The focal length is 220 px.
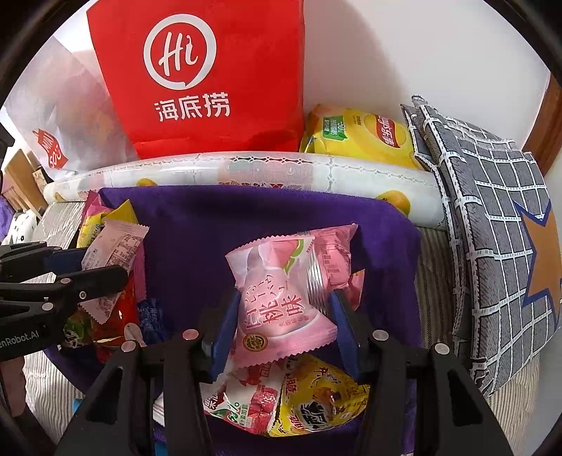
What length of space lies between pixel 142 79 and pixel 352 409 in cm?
31.5

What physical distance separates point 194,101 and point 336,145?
154mm

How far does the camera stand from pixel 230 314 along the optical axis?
94 millimetres

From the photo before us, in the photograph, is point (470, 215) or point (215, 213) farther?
point (215, 213)

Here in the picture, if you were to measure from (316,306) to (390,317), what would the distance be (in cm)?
6.6

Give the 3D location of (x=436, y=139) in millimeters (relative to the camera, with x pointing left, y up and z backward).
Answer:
(-134, 87, -143)

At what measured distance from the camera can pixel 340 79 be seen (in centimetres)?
22.8

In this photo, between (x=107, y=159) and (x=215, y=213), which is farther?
(x=107, y=159)

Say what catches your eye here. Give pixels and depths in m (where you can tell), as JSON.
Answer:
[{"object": "red-white packet", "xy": [246, 400], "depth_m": 0.096}, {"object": "rolled patterned sheet", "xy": [246, 172], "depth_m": 0.179}, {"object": "pink peach-flavour packet", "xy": [278, 305], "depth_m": 0.100}, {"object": "white plastic bag", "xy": [60, 116]}, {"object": "grey checked cushion", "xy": [492, 218]}, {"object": "yellow chip bag", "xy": [358, 137], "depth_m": 0.215}]

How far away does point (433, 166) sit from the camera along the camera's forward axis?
180 mm

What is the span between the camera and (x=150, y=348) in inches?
2.68

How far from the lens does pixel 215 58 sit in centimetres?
13.1

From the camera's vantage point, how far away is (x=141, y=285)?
15.2 centimetres

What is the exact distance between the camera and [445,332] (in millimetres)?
142

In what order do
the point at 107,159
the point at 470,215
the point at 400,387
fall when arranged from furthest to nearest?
the point at 107,159 > the point at 470,215 > the point at 400,387

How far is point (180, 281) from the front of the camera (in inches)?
6.53

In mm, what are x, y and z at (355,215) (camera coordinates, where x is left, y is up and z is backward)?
(-59, 19, -173)

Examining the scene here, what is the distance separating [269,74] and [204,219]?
0.472 feet
